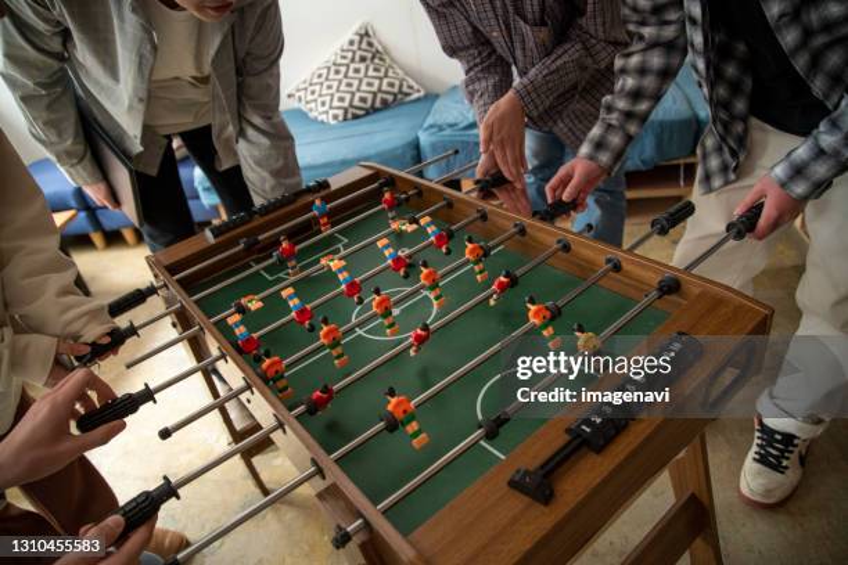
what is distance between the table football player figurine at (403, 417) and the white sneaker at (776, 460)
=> Roughly 791 millimeters in a straight line.
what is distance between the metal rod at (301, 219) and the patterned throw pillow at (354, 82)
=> Roughly 1565 millimeters in a straight line.
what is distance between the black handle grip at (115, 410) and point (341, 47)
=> Roughly 2195 millimeters in a straight line.
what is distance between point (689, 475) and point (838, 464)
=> Roughly 469 millimeters in a straight line.
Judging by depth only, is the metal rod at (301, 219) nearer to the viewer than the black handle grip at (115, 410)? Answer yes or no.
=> no
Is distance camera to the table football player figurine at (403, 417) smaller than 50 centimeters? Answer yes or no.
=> no
